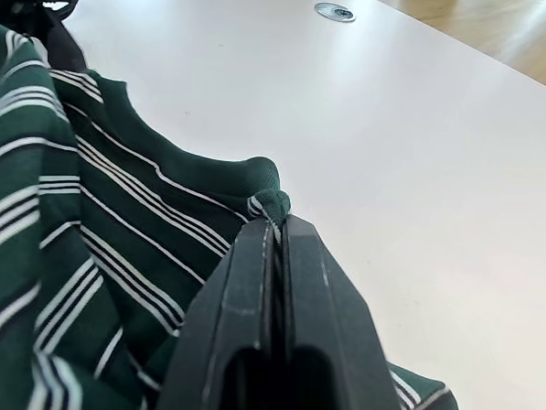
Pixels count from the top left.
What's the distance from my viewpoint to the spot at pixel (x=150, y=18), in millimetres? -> 314 millimetres.
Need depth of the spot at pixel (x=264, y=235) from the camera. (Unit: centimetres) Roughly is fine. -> 8 centimetres.
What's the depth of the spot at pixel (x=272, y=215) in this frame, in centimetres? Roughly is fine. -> 9 centimetres.
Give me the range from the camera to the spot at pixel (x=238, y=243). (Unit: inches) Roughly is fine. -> 3 inches.
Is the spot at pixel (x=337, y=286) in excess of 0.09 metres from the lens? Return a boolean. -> False
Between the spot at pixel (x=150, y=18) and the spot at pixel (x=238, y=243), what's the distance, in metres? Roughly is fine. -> 0.35 metres.
